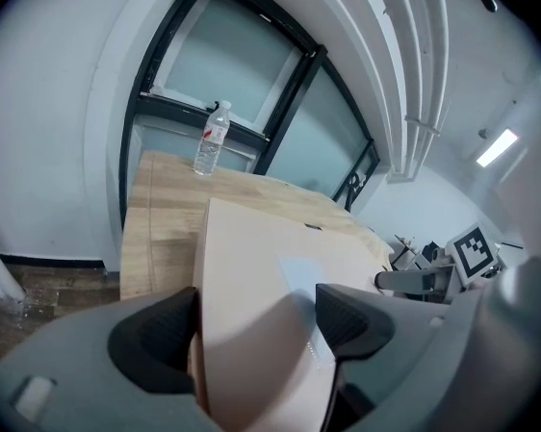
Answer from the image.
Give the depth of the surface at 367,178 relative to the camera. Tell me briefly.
It's roughly 8.9 ft from the lens.
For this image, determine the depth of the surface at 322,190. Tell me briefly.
The surface at 322,190 sits about 6.8 ft away.
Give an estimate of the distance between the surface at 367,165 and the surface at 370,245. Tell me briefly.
I get 8.3 ft.
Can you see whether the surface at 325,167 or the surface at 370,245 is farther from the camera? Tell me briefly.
The surface at 325,167 is the farther one.
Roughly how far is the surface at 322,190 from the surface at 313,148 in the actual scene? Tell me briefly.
I get 2.6 ft.
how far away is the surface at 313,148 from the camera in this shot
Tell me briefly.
4.7 ft, roughly.
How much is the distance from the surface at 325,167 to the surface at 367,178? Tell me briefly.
I'd say 5.4 ft.
